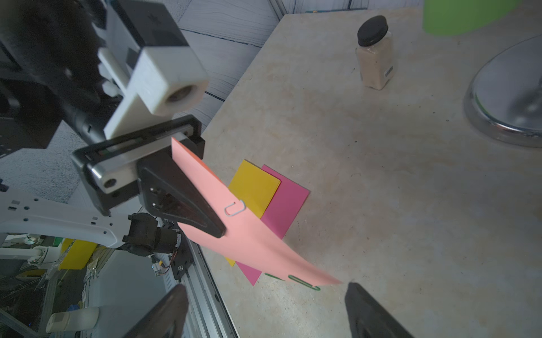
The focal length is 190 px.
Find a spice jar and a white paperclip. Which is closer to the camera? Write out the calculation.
Spice jar: at (375, 55), depth: about 30.8 cm
White paperclip: at (235, 208), depth: about 13.6 cm
Compare the depths: 13.6 < 30.8
Closer to the camera: white paperclip
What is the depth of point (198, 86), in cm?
11.3
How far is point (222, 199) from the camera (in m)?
0.138
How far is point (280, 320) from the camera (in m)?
0.321
